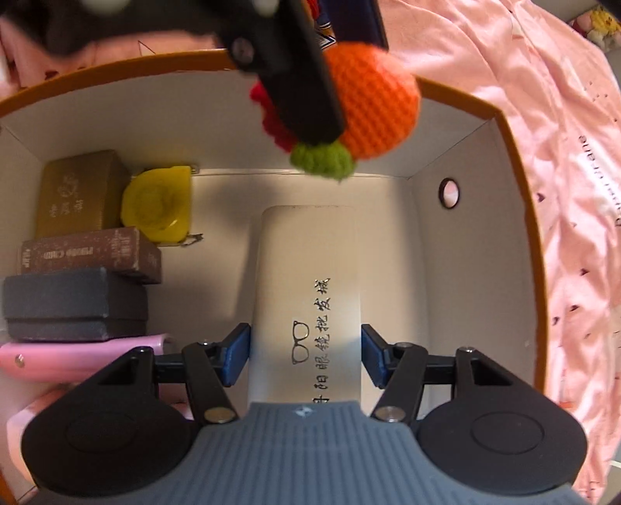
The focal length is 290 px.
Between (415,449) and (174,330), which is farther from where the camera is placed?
(174,330)

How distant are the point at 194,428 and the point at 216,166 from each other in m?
0.150

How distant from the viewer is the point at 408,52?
15.9cm

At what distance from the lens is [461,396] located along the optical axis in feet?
0.193

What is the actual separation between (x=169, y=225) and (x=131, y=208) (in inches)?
1.08

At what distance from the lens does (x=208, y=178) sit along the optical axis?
164 mm

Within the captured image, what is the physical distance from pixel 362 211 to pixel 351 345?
0.098 meters

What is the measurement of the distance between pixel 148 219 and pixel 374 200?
0.457ft

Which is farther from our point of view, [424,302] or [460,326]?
[424,302]

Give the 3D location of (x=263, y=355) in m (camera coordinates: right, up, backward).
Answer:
(-0.016, -0.036, -0.109)

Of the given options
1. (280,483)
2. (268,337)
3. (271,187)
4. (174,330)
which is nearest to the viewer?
(280,483)

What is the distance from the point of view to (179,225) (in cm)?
14.8

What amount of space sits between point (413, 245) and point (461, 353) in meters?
0.114

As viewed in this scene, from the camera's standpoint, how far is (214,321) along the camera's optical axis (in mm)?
154

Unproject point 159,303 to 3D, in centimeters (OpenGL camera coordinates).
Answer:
(-8.2, -2.3, -14.9)

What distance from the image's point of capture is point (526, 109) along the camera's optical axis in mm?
216

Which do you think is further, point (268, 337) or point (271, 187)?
point (271, 187)

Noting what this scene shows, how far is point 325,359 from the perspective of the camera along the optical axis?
10.9cm

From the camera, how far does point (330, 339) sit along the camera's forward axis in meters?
0.111

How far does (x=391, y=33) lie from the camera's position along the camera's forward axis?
0.517ft

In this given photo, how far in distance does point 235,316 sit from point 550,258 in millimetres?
276

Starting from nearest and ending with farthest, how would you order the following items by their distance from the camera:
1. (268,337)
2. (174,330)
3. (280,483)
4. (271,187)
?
(280,483)
(268,337)
(174,330)
(271,187)

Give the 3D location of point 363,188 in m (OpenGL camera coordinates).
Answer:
(0.038, 0.048, -0.183)
